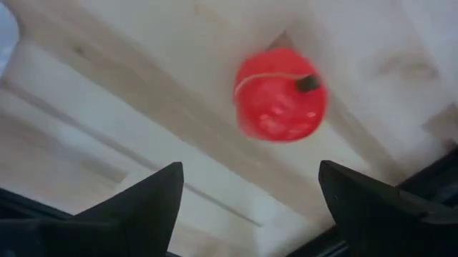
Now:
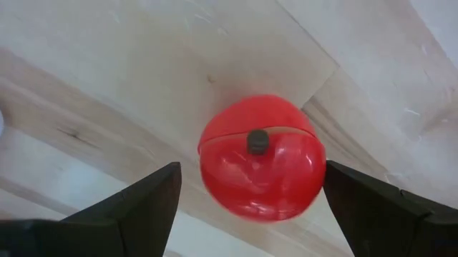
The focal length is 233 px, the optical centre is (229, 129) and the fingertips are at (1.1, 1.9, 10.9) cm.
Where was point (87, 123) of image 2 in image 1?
[90, 42]
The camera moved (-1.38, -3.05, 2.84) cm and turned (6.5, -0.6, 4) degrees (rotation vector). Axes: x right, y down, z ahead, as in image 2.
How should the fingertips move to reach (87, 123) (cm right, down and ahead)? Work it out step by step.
Same point in image 1: (90, 42)
Lens distortion: small
With the camera's turn undone = (90, 42) rotated by (-6.5, 0.6, -4) degrees = (93, 81)
Disparity in y = 81 - 123 = -42 px
Pixels from centre = 81 - 129 = -48 px
Depth = (focal length * move down - pixels from centre * move ahead) / disparity = (233 * (-3.05) - (-48) * 2.84) / (-42) = (-710.65 - (-136.32)) / (-42) = -574.33 / (-42) = 13.7 cm
Right of the camera = (x - centre x) * depth / focal length = (87 - 229) * 13.7 / 233 = -8.3 cm
Down from the camera = (y - centre y) * depth / focal length = (123 - 129) * 13.7 / 233 = -0.4 cm
From the fingertips = (right, down, depth) - fingertips = (-8.3, -0.4, 13.7) - (1.1, 1.9, 10.9) = (-9.4, -2.3, 2.8) cm
Between the fingers? no
